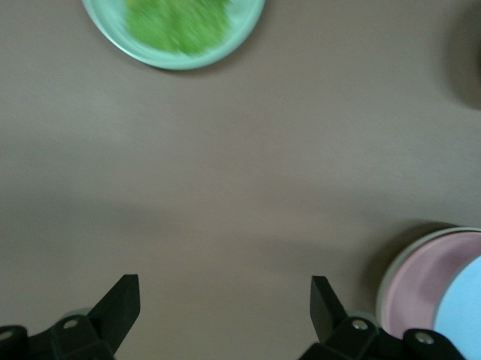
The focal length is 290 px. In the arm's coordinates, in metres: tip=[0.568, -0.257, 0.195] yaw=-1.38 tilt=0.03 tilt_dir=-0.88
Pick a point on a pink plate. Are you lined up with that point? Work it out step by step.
Pink plate: at (428, 278)
Spot straight below the gripper: (230, 221)
Offset right in the image ~ 0.230 m
Offset up in the image ~ -0.068 m
Image right, in the arm's axes = (cos(yaw), sin(yaw)) = (cos(-1.38), sin(-1.38)) = (0.190, -0.982)
Image up, in the arm's axes = (-sin(yaw), cos(yaw)) = (0.982, 0.190)
Move = offset right * image right + offset up * image up = 0.230 * (0.190, -0.982) + (-0.068) * (0.982, 0.190) = (-0.023, -0.239) m
Target = tip + move = (0.568, -0.257) + (-0.023, -0.239) = (0.545, -0.496) m
Length of the move = sqrt((-0.023)**2 + (-0.239)**2) = 0.240 m
Lined up (within 0.02 m)? 0.240 >= 0.02, so no
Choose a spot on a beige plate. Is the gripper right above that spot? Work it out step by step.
Beige plate: at (385, 280)
Spot straight below the gripper: (230, 221)
Offset right in the image ~ 0.194 m
Offset up in the image ~ -0.079 m
Image right, in the arm's axes = (cos(yaw), sin(yaw)) = (cos(-1.38), sin(-1.38)) = (0.190, -0.982)
Image up, in the arm's axes = (-sin(yaw), cos(yaw)) = (0.982, 0.190)
Move = offset right * image right + offset up * image up = 0.194 * (0.190, -0.982) + (-0.079) * (0.982, 0.190) = (-0.041, -0.206) m
Target = tip + move = (0.568, -0.257) + (-0.041, -0.206) = (0.527, -0.463) m
Length of the move = sqrt((-0.041)**2 + (-0.206)**2) = 0.210 m
Lined up (within 0.02 m)? 0.210 >= 0.02, so no
